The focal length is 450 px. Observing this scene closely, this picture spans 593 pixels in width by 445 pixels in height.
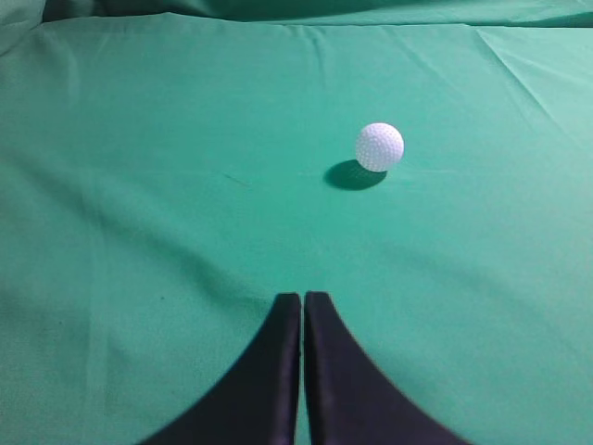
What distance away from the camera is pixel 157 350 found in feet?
0.790

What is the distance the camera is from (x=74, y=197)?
314mm

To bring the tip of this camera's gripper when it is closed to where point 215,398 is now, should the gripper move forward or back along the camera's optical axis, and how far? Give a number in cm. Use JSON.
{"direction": "back", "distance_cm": 4.9}

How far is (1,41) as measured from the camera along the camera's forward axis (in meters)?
0.457

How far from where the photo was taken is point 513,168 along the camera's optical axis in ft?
1.189

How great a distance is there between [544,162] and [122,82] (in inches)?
14.69

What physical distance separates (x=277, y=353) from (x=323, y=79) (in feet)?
1.300

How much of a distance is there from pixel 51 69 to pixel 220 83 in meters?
0.159

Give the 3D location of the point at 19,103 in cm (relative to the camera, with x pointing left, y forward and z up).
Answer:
(23.5, 39.1, 8.8)

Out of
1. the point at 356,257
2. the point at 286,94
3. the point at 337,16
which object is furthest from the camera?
the point at 337,16

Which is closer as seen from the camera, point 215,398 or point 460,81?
point 215,398

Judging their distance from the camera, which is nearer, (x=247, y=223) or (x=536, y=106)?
(x=247, y=223)

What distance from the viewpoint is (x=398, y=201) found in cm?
32.8

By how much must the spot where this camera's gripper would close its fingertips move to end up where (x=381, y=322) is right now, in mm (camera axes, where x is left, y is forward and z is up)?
(-46, 138, -33)

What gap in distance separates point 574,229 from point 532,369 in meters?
0.121

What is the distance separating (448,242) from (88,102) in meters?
0.319

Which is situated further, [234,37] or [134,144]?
[234,37]

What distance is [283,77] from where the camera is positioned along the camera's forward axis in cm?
44.8

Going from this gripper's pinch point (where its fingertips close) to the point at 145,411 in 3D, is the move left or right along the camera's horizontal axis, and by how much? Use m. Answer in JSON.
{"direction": "left", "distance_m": 0.075}

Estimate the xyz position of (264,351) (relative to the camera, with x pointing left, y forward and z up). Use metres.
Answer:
(0.006, 0.086, -0.027)

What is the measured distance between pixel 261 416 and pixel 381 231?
0.818ft

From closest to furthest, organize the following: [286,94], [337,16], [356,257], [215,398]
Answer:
[215,398], [356,257], [286,94], [337,16]

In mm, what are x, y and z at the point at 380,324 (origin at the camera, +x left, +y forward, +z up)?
(-47, 257, -66)

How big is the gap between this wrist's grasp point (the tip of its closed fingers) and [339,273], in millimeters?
163

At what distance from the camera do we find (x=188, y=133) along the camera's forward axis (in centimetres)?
37.5

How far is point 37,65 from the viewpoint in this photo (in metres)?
0.439

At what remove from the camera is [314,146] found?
1.219ft
